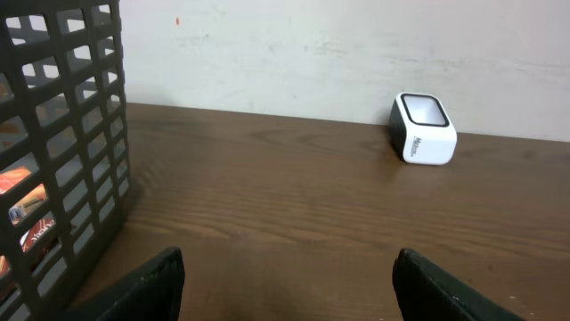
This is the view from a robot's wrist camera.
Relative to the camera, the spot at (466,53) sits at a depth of 554 mm.
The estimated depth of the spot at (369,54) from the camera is 556 mm.
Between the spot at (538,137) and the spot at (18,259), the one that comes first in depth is the spot at (18,259).
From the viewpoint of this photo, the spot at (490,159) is 534 mm away.
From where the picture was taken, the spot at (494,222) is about 378 mm away.
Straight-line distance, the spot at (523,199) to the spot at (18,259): 577 mm.
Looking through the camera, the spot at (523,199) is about 432 mm away.
